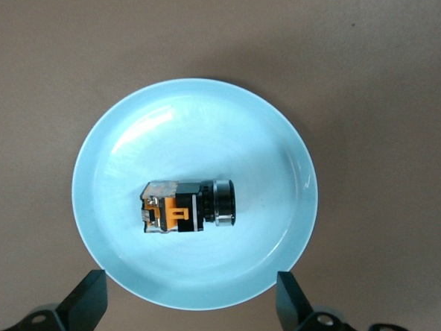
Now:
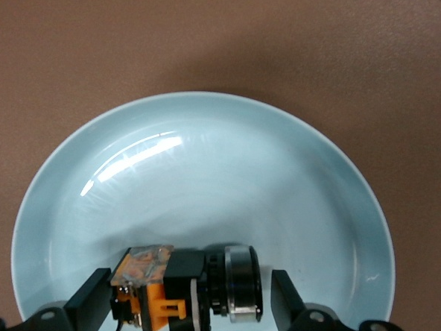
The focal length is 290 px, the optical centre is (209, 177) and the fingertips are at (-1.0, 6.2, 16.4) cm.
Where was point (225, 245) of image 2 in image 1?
[213, 179]
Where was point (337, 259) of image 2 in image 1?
[286, 194]
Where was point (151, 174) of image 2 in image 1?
[165, 132]
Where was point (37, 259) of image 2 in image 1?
[87, 190]
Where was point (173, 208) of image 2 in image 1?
[179, 155]
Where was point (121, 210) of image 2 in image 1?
[143, 156]
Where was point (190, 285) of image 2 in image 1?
[192, 198]
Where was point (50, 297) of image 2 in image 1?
[93, 217]
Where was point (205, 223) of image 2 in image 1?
[200, 166]
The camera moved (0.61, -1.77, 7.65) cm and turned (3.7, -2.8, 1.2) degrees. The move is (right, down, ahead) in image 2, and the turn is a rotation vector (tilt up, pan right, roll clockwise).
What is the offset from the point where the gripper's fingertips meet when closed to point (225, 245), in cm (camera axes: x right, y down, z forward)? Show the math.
In image 1: (213, 179)
Lens distortion: small
Corrected for the turn = (213, 179) rotated by (-3.7, 2.8, -1.2) degrees = (227, 198)
Disparity in y = 198 − 245 = -47 px
Pixels from centre = 198 − 177 = 21 px
Depth = (focal length × move down − pixels from centre × move ahead) / disparity = (290 × (-1.77) − 21 × 7.65) / (-47) = (-513.3 − 160.65) / (-47) = -673.95 / (-47) = 14.3 cm
Right of the camera = (x − centre x) × depth / focal length = (225 − 209) × 14.3 / 290 = 0.8 cm
Down from the camera = (y − centre y) × depth / focal length = (245 − 177) × 14.3 / 290 = 3.4 cm
Offset = (right, down, depth) − fingertips = (0.8, 3.4, 14.3) − (-1.0, 6.2, 16.4) = (1.8, -2.8, -2.1) cm
Between the fingers? no
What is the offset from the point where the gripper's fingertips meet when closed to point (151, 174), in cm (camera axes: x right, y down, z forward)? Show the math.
In image 1: (165, 132)
Lens distortion: small
Corrected for the turn = (165, 132) rotated by (-3.7, 2.8, -1.2) degrees = (179, 152)
Disparity in x = 179 − 151 = 28 px
Pixels from centre = 179 − 209 = -30 px
Depth = (focal length × move right − pixels from centre × move ahead) / disparity = (290 × 0.61 − (-30) × 7.65) / 28 = (176.9 − (-229.5)) / 28 = 406.4 / 28 = 14.5 cm
Right of the camera = (x − centre x) × depth / focal length = (151 − 209) × 14.5 / 290 = -2.9 cm
Down from the camera = (y − centre y) × depth / focal length = (174 − 177) × 14.5 / 290 = -0.1 cm
Offset = (right, down, depth) − fingertips = (-2.9, -0.1, 14.5) − (-1.0, 6.2, 16.4) = (-1.9, -6.3, -1.9) cm
Between the fingers? no
